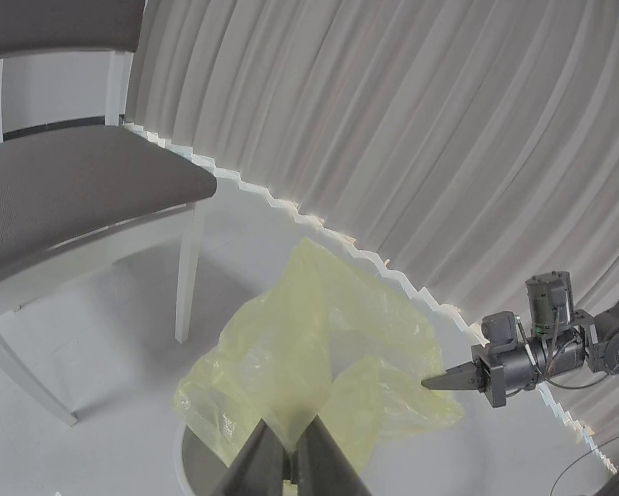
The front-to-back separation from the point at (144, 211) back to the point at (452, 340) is 85.1 centimetres.
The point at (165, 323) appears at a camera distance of 56.6 centimetres.
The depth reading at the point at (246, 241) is 102.1 centimetres.
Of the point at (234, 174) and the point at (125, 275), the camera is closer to the point at (125, 275).
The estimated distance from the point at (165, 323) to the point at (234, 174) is 118.9 centimetres.
